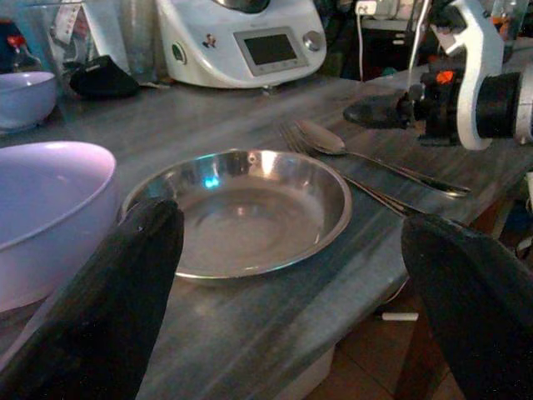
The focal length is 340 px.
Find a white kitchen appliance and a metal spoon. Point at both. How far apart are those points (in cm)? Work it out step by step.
White kitchen appliance: at (219, 46), depth ≈ 53.1 cm
Metal spoon: at (325, 141), depth ≈ 37.5 cm
Difference across the image ≈ 22.8 cm
Depth difference = 53.1 - 37.5 = 15.6 cm
Distance = sqrt(difference across the image^2 + depth difference^2) = sqrt(22.8^2 + 15.6^2) = 27.6 cm
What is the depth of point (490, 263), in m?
0.068
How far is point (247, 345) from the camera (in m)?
0.171
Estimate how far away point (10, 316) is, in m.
0.186
